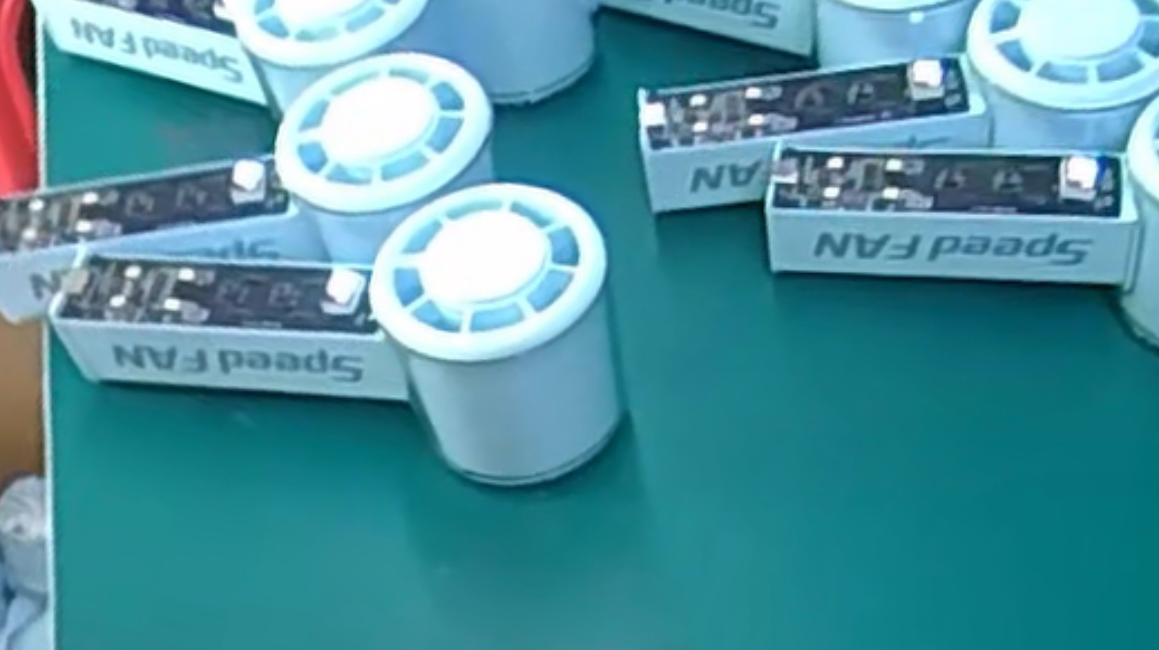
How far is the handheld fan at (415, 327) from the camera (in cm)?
39.5
